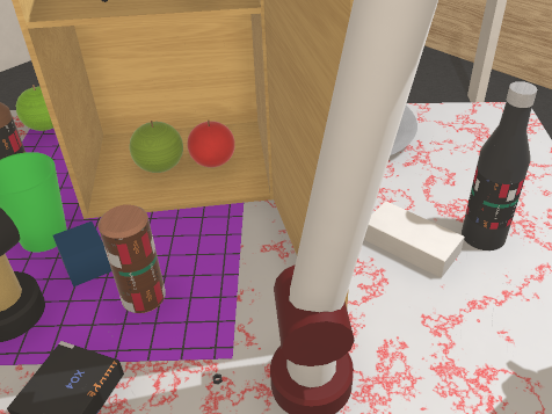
How far back from the lens is the cup located at [30, 204]? Give it in centimeters. A rough figure will do. Answer: 74
How far back from the lens is the spot at pixel [240, 66]? Give it in centimeters. A rough figure will do. Answer: 94
How far back from the lens is the spot at pixel [321, 405]? Give it in centimeters. A rough figure will do. Answer: 58
How far back from the lens is the spot at pixel [42, 309]? Give it in centimeters. A rough figure will do. Answer: 71
How far back from the lens is the spot at pixel [49, 74]? Give it in centimeters. A rough figure will do. Answer: 72
How far back from the lens is the spot at pixel [465, 171]? Give it in centimeters. A rough figure will do. Answer: 90
